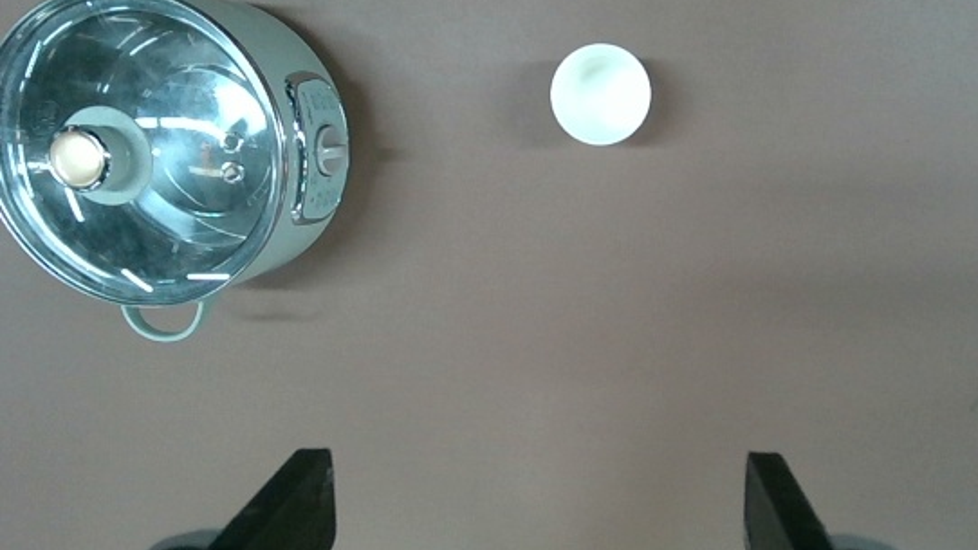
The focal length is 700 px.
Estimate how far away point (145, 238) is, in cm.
57.9
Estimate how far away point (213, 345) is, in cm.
69.3
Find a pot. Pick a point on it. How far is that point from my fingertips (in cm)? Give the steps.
Where the fingertips would meet: at (539, 490), depth ≈ 16.4 cm
Pot: at (174, 132), depth ≈ 58.1 cm
Forward = object depth - fingertip depth = 58.1 - 16.4 = 41.7 cm
Right of the fingertips ≈ -33.2 cm
Down from the fingertips ≈ -14.1 cm
Total distance = √(forward² + right² + down²) = √(41.7² + (-33.2)² + (-14.1)²) = 55.1 cm
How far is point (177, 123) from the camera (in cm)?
58.3
